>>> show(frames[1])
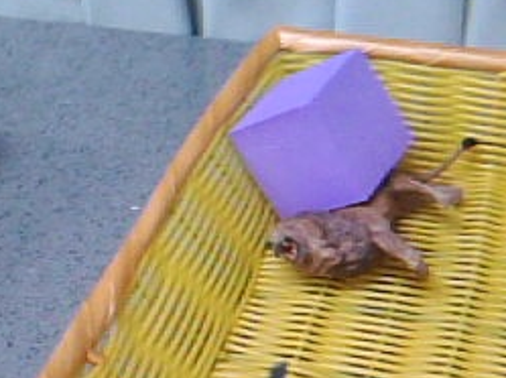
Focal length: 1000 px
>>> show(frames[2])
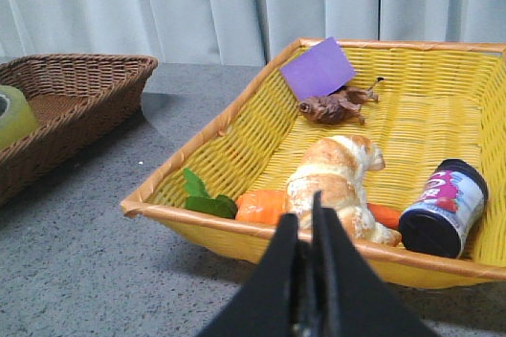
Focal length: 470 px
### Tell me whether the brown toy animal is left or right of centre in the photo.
right

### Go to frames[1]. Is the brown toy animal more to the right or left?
right

